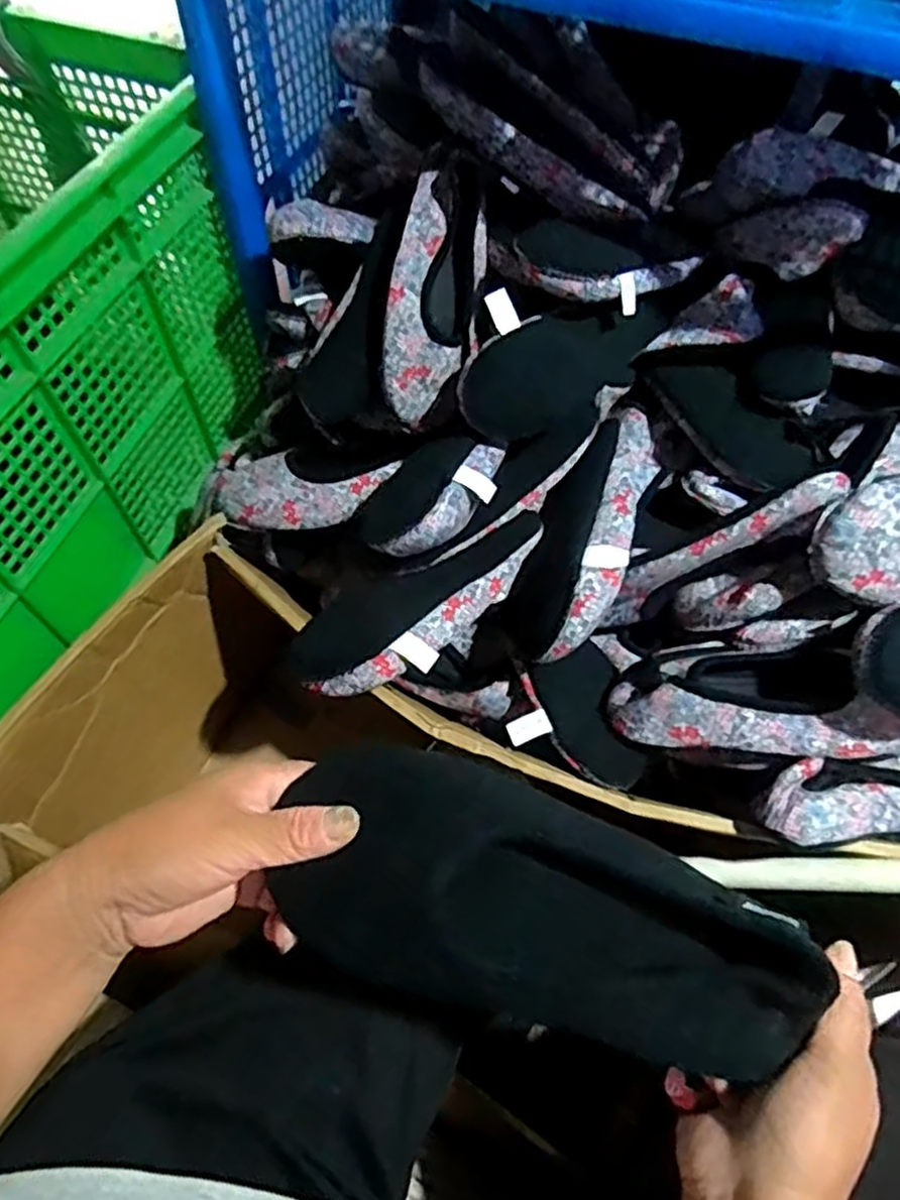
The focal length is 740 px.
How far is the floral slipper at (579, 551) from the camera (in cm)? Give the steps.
Edge pixels: (639, 410), (533, 663)
Physical size parallel to the image plane ≈ 25.0 cm
Apparent size = √((639 − 533)² + (663 − 410)²) = 274 px
Depth = focal length × physical size ÷ apparent size = 740 × 25.0 ÷ 274 = 67.5 cm
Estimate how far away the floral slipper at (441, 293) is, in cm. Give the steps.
Edge pixels: (460, 159), (409, 430)
Physical size parallel to the image plane ≈ 25.5 cm
Apparent size = √((460 − 409)² + (430 − 159)²) = 276 px
Depth = focal length × physical size ÷ apparent size = 740 × 25.5 ÷ 276 = 68.4 cm
